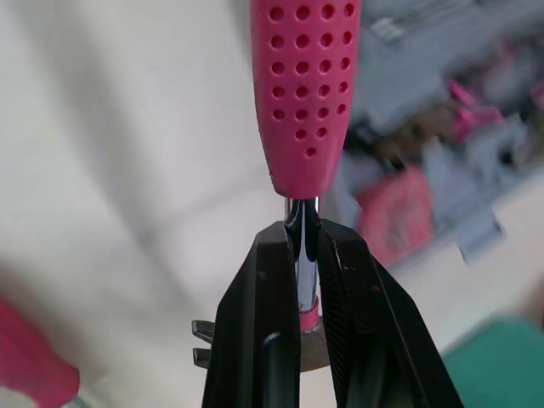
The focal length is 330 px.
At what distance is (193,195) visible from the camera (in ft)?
0.51

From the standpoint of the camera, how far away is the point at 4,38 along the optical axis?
10.8 cm

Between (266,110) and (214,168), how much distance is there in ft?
0.29

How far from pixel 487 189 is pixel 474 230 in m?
0.04

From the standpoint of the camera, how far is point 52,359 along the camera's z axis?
0.488 feet

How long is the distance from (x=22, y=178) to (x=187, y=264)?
79 mm

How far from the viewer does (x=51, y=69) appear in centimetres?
11.6

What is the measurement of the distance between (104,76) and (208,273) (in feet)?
0.34

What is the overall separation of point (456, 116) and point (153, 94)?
171mm

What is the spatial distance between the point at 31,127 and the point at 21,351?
94 millimetres

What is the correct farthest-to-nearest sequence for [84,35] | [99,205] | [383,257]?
[383,257] → [99,205] → [84,35]

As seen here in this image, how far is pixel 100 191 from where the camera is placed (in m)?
0.14

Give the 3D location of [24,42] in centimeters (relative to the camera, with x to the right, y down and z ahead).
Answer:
(-8.4, -5.4, 11.1)

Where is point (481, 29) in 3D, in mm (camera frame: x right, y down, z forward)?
(115, -97, 181)

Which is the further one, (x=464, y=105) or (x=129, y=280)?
(x=464, y=105)

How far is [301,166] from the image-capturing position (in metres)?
0.08

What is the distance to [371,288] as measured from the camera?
65 millimetres

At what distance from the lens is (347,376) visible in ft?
0.21

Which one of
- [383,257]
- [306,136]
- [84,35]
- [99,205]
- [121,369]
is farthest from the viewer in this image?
[383,257]

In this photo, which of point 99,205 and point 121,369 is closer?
point 99,205

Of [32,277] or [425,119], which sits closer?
[32,277]

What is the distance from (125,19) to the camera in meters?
0.12

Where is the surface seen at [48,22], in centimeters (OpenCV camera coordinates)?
(-7.7, -6.2, 11.2)
